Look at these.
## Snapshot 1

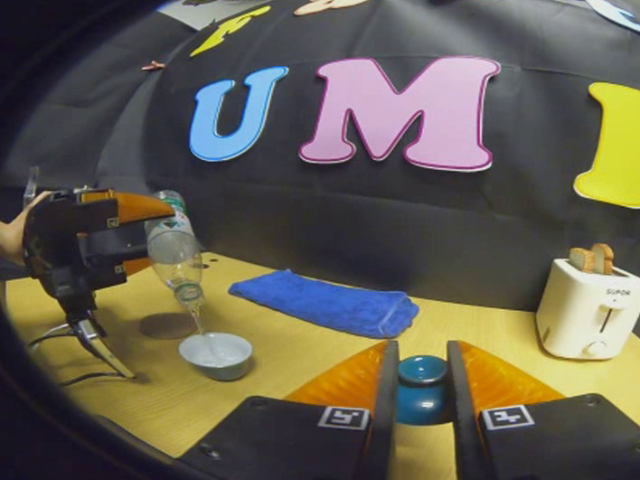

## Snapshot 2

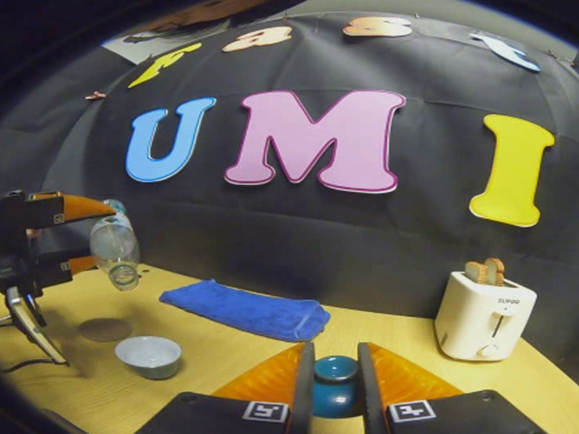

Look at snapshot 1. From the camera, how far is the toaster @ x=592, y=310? 21.9 cm.
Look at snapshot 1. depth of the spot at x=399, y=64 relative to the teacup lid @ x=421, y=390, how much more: 38.8 cm.
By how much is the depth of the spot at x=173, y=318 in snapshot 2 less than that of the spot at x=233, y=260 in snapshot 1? 41.8 cm.
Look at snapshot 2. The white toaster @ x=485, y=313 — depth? 25.3 cm.
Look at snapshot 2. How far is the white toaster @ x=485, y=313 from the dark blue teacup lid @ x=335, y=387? 29.9 cm.
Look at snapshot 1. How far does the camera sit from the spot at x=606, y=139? 28.6 cm.
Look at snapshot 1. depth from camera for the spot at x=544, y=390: 6.4 cm.
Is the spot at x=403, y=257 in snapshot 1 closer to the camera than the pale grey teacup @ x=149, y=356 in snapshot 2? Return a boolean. False
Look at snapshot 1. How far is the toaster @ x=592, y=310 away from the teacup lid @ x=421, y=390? 30.2 cm.
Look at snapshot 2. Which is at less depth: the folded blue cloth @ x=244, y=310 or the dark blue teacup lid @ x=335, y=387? The dark blue teacup lid.
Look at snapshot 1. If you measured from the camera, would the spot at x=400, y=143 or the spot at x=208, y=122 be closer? The spot at x=400, y=143.
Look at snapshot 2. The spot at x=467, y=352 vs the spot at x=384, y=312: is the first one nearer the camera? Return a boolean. True
